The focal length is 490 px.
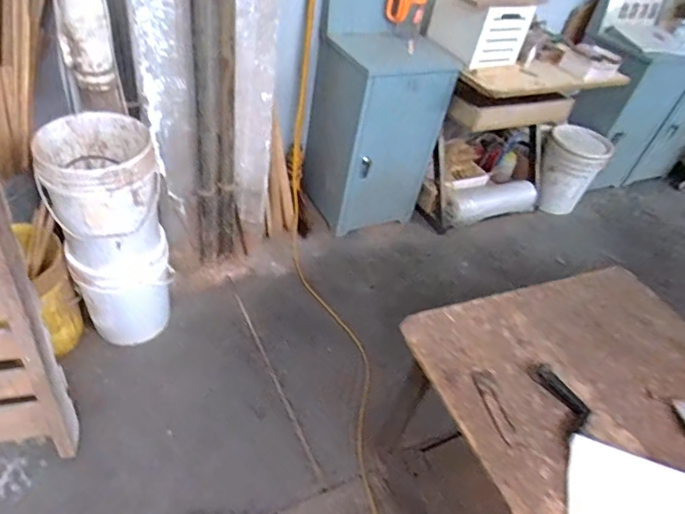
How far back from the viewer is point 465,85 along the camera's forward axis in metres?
1.89

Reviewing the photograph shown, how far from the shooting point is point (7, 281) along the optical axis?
3.218ft

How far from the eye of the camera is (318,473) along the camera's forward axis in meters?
1.44

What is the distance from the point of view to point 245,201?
178.9 cm

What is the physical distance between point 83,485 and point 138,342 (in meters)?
0.45

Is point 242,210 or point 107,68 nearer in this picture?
point 107,68

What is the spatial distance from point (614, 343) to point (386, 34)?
1281 mm

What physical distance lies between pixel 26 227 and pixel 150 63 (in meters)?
0.64

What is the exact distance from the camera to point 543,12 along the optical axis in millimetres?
2017

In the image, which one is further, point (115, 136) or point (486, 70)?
point (486, 70)

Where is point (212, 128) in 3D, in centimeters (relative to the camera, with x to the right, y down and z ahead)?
(-40.6, -40.0, 149.2)

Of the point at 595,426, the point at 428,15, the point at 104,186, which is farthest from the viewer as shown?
the point at 428,15

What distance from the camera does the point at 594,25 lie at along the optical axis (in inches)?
89.23

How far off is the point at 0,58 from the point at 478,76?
154.3cm

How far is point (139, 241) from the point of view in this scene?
4.468 feet

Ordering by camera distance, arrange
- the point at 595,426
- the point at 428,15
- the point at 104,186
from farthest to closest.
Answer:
1. the point at 428,15
2. the point at 104,186
3. the point at 595,426

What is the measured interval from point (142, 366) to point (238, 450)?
16.59 inches

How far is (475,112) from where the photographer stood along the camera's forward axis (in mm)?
2066

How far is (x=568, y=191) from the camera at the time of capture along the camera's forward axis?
2.60 m

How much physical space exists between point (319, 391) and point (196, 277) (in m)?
0.65

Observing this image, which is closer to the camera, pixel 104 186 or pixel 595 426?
pixel 595 426

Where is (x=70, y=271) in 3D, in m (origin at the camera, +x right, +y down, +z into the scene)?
(-0.816, 0.043, 1.407)

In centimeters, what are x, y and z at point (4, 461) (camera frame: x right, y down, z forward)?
(-95.9, 58.0, 131.5)
